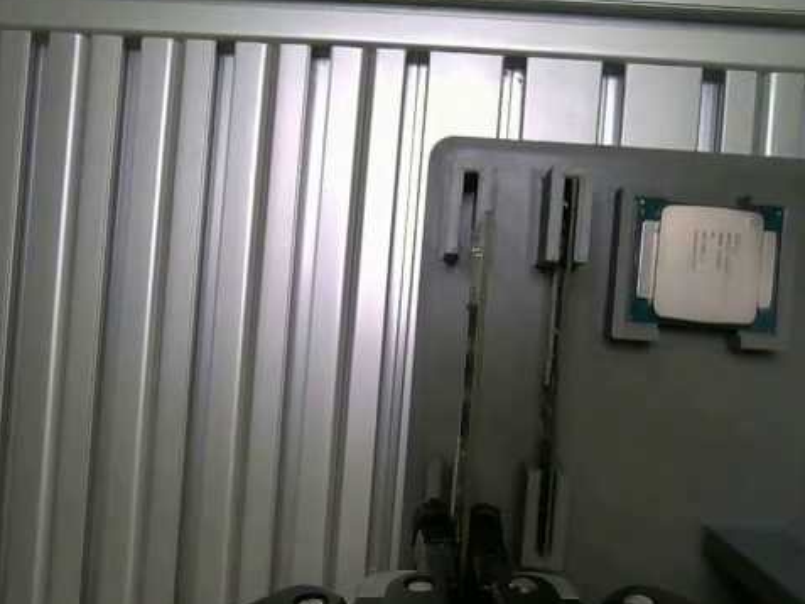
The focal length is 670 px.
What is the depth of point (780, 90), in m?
0.262
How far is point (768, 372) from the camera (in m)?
0.253
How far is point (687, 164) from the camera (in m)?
0.256
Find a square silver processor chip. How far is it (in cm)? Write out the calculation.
Location: (709, 252)
Edge pixels: (642, 260), (760, 268)
Apparent size = √((760 − 642)² + (268 − 260)²) = 118 px
Physical size ≈ 4.3 cm
Distance = focal length × physical size / apparent size = 670 × 4.3 / 118 = 24.4 cm
